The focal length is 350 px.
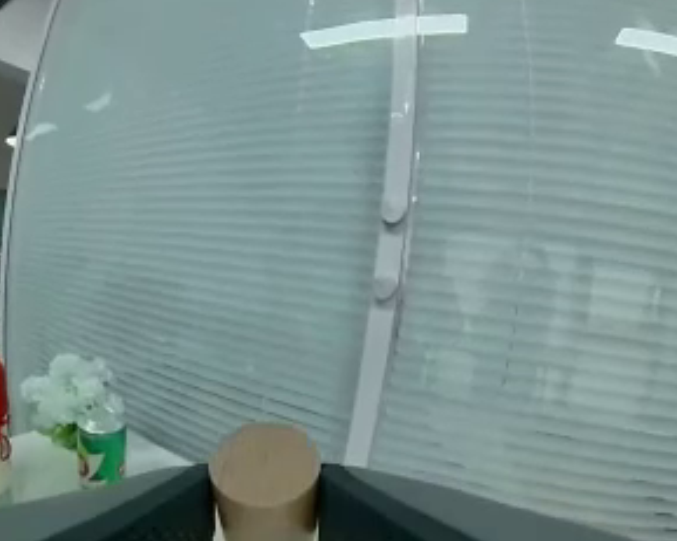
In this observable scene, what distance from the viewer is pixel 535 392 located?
15.92 inches

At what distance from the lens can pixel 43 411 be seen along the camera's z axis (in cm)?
36.7

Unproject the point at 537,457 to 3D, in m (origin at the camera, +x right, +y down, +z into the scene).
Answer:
(0.258, 0.228, 0.396)

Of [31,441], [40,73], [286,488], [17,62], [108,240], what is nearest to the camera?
[286,488]

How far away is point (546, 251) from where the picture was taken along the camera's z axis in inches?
16.12

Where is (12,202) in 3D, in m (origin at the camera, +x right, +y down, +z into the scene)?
(-0.953, -0.222, 0.780)

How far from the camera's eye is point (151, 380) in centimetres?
59.0

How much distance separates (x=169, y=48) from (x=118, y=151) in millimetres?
240

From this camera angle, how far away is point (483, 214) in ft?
1.42

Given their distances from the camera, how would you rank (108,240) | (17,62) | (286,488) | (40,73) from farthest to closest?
(17,62) → (40,73) → (108,240) → (286,488)

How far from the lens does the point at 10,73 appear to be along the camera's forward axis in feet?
4.62

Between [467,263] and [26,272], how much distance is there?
1059mm

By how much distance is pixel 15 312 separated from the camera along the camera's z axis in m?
0.77

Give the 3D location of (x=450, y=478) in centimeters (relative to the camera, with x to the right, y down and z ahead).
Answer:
(15.7, 27.1, 42.5)

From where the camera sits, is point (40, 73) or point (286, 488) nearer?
point (286, 488)

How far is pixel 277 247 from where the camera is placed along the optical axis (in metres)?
0.52

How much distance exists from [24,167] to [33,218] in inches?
7.49

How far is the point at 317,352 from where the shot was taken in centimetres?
49.5

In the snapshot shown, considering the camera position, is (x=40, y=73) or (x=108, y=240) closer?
(x=108, y=240)

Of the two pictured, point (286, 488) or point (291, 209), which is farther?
point (291, 209)

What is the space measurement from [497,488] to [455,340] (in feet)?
0.67

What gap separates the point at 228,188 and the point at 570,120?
49.4cm

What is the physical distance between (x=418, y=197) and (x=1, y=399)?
538mm
